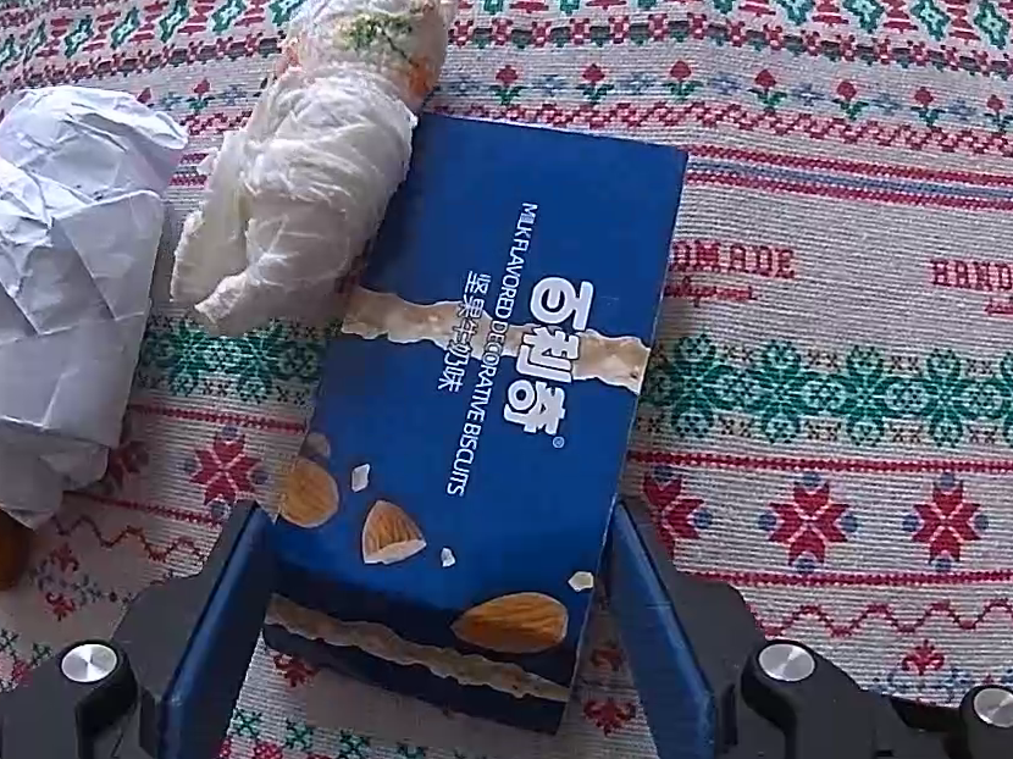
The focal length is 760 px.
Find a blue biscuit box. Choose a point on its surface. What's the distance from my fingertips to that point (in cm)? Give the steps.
Where the fingertips would meet: at (449, 541), depth ≈ 12.9 cm
Blue biscuit box: at (446, 497), depth ≈ 11.5 cm
Ahead = object depth - fingertip depth = 11.5 - 12.9 = -1.4 cm
Right of the fingertips ≈ -0.1 cm
Down from the fingertips ≈ -1.1 cm
Total distance = √(ahead² + right² + down²) = √((-1.4)² + (-0.1)² + (-1.1)²) = 1.8 cm
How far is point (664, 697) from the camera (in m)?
0.083
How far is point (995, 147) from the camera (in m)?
0.130
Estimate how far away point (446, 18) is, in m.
0.142
